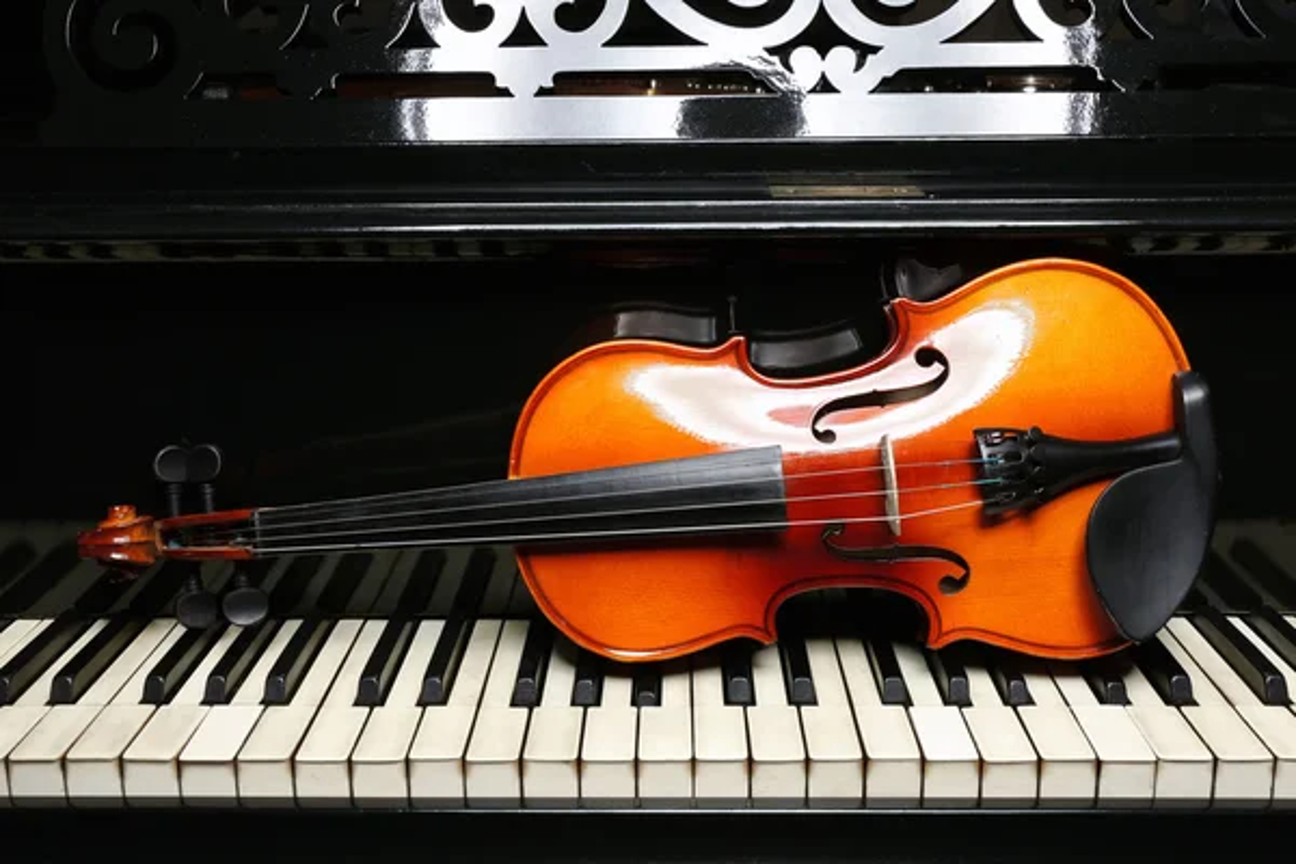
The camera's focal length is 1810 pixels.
* **the violin bridge major axis length (cm):** 4.5
* **estimated width of the white piano key located at (452, 726) (cm):** 2.2
* **the chin rest span (cm):** 11.7
* **the violin located at (824, 484) real-world length (cm):** 50.6
